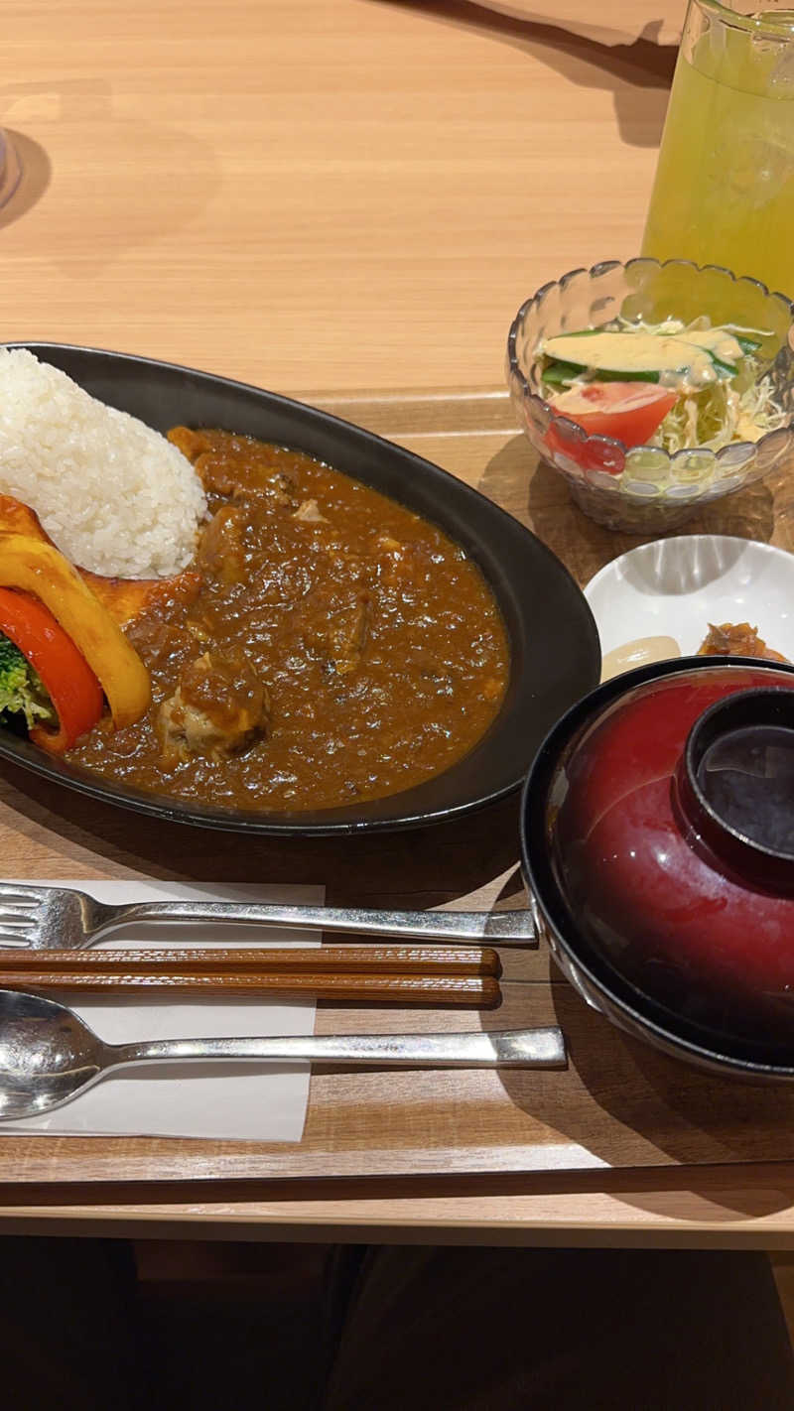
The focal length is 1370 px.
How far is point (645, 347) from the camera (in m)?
0.534
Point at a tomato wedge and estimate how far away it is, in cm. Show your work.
Position in the image: (616, 410)
Opposite edges: (549, 404), (667, 411)
Apparent size = √((667 - 549)² + (411 - 404)²) = 118 px
True size ≈ 4.4 cm
Distance from the camera = focal length × true size / apparent size = 1370 × 4.4 / 118 = 51.1 cm
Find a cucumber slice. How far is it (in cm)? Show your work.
Position in the image: (647, 354)
Opposite edges: (543, 350), (739, 353)
Apparent size = √((739 - 543)² + (353 - 350)²) = 196 px
True size ≈ 7.6 cm
Distance from the camera = focal length × true size / apparent size = 1370 × 7.6 / 196 = 53.1 cm
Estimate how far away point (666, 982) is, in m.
0.348
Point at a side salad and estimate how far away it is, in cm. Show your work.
Position in the image: (663, 383)
Opposite edges: (539, 374), (773, 394)
Apparent size = √((773 - 539)² + (394 - 374)²) = 235 px
True size ≈ 9.1 cm
Distance from the camera = focal length × true size / apparent size = 1370 × 9.1 / 235 = 53.1 cm
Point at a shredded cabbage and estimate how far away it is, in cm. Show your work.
Position in the image: (713, 400)
Opposite edges: (605, 326), (769, 431)
Apparent size = √((769 - 605)² + (431 - 326)²) = 195 px
True size ≈ 7.5 cm
Distance from the camera = focal length × true size / apparent size = 1370 × 7.5 / 195 = 52.7 cm
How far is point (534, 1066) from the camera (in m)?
0.403
